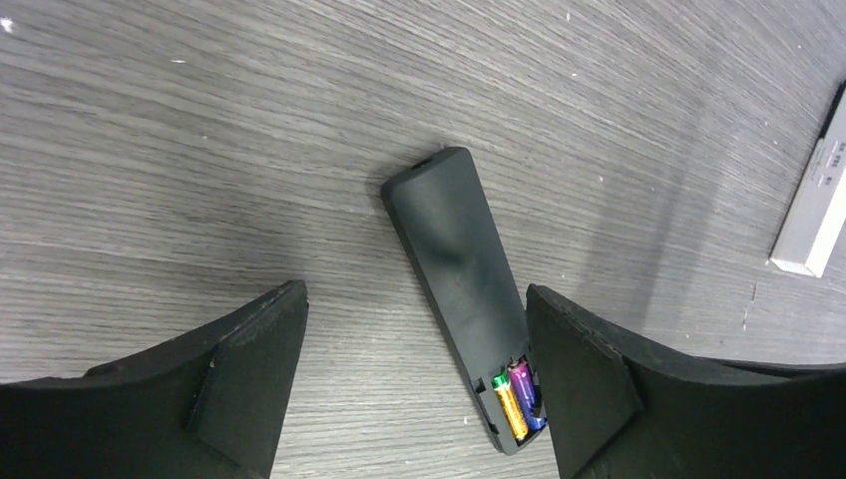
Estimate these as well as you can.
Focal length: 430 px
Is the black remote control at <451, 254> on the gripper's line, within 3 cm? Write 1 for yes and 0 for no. 1
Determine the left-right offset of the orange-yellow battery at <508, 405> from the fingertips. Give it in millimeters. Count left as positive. -43
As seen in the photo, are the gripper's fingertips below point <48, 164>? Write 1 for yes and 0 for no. 1
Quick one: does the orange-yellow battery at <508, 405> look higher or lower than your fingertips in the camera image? lower
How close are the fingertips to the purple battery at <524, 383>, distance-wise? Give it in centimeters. 8.6
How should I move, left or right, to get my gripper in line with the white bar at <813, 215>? right
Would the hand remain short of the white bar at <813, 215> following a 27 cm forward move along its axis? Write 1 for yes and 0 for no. 0
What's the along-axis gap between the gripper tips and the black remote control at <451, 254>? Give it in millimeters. 22
